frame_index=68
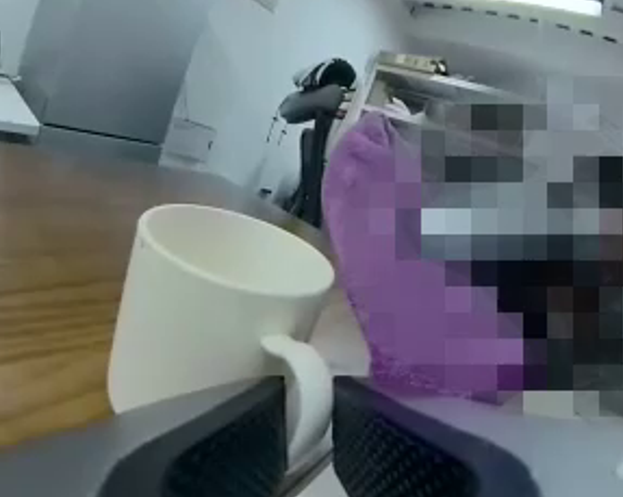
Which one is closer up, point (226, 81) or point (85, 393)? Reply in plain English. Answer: Point (85, 393) is the nearer one.
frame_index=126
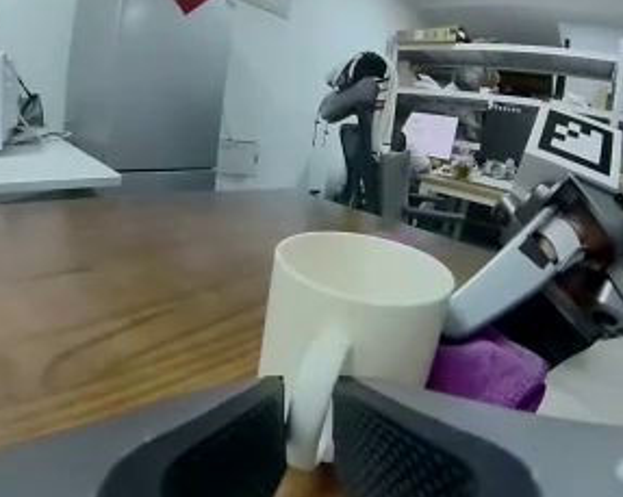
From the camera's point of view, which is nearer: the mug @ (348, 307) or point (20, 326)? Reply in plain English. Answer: I'd say the mug @ (348, 307).
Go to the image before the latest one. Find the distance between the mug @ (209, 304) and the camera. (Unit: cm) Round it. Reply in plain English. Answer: Close to 10 centimeters.
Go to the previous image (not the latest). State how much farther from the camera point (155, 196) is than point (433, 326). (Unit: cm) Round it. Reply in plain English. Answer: Around 33 centimeters deeper.
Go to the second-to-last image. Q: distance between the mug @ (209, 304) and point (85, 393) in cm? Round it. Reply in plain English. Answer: ~10 centimeters
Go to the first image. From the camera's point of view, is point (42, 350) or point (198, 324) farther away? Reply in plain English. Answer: Point (42, 350) sits farther back.
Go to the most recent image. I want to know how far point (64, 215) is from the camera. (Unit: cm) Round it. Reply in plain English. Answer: About 41 centimeters.
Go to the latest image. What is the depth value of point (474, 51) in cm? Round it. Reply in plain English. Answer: About 241 centimeters from the camera.
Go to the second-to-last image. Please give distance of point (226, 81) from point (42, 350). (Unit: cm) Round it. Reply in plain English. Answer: The distance is about 200 centimeters.
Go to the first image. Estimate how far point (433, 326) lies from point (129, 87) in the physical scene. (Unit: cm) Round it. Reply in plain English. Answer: Close to 136 centimeters.
